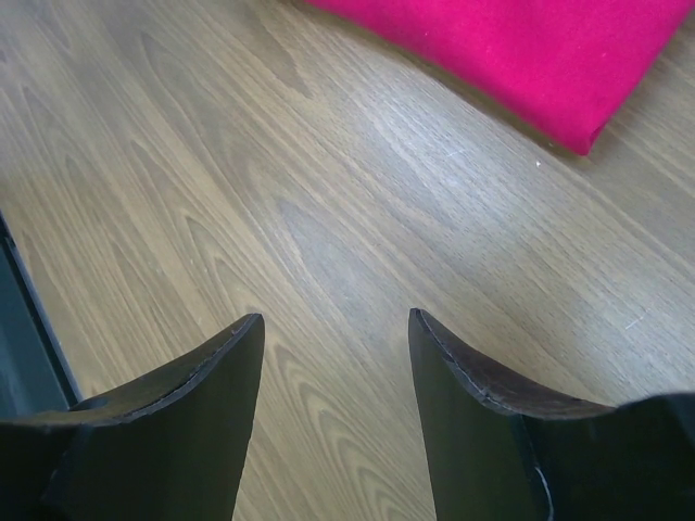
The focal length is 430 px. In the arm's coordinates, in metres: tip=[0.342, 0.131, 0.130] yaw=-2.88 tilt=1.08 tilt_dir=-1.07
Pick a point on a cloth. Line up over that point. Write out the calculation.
Cloth: pixel (558, 60)
Where the gripper would land: (418, 323)
Error right in the image: about 0.083 m
Error up in the image: about 0.124 m
Image right, in the arm's axes = (cos(yaw), sin(yaw)) = (cos(-2.88), sin(-2.88)) = (-0.966, -0.259)
Image up, in the arm's axes = (-sin(yaw), cos(yaw)) = (0.259, -0.966)
Move = error right * image right + error up * image up = 0.083 * (-0.966, -0.259) + 0.124 * (0.259, -0.966) = (-0.048, -0.141) m
Target = tip + move = (0.342, 0.131) + (-0.048, -0.141) = (0.294, -0.010) m
Distance to move = sqrt((-0.048)^2 + (-0.141)^2) = 0.149 m
Lined up before moving (within 0.02 m)? 0.149 >= 0.02, so no
